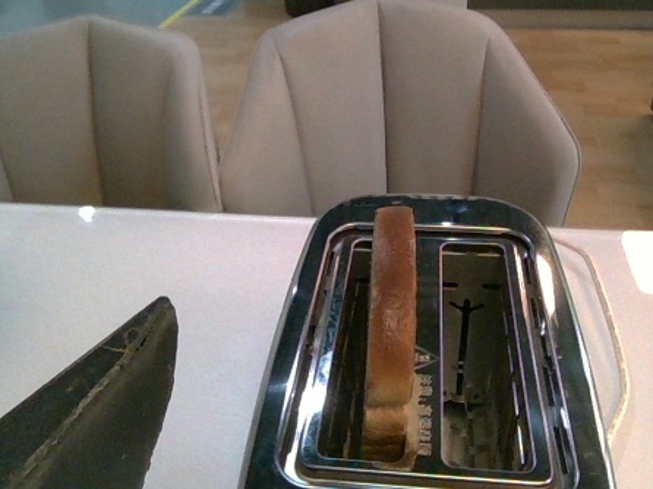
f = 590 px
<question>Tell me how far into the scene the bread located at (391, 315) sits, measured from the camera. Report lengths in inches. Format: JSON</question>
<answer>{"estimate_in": 9.7}</answer>
